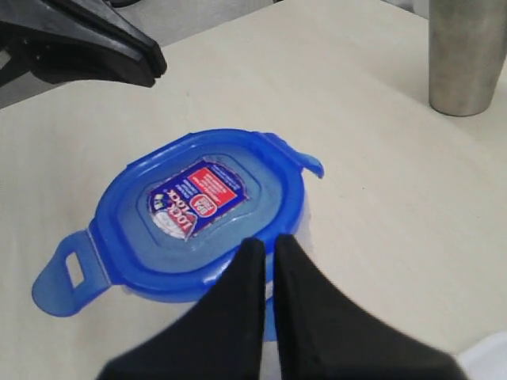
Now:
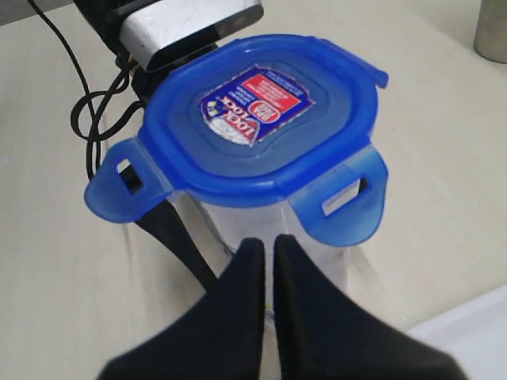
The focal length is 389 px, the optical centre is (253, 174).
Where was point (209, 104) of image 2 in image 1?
[156, 196]
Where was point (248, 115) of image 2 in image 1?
[189, 208]
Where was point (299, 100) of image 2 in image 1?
[236, 195]
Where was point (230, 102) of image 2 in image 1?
[175, 195]
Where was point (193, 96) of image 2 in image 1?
[144, 188]
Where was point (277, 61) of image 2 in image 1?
[221, 155]
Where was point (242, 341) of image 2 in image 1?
on the gripper
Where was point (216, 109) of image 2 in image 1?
[162, 202]
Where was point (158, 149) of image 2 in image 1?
[104, 243]
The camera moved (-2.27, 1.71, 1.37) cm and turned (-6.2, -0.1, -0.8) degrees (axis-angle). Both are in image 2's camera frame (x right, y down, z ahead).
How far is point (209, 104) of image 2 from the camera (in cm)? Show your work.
In image 1: (156, 196)
Lens distortion: small
Without the rotation = (156, 196) rotated by (6.2, 0.1, 0.8) degrees = (157, 153)
Parallax in x = 157 − 209 = -52 px
Pixels from centre = 157 − 253 = -96 px
Depth = (focal length × move right − pixels from centre × move ahead) / parallax = (389 × (-2.27) − (-96) × 1.37) / (-52) = (-883.03 − (-131.52)) / (-52) = -751.51 / (-52) = 14.5 cm
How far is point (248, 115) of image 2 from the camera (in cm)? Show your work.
In image 1: (189, 208)
Lens distortion: small
Without the rotation = (189, 208) rotated by (6.2, 0.1, 0.8) degrees = (190, 165)
Parallax in x = 190 − 248 = -58 px
Pixels from centre = 190 − 253 = -63 px
Depth = (focal length × move right − pixels from centre × move ahead) / parallax = (389 × (-2.27) − (-63) × 1.37) / (-58) = (-883.03 − (-86.31)) / (-58) = -796.72 / (-58) = 13.7 cm
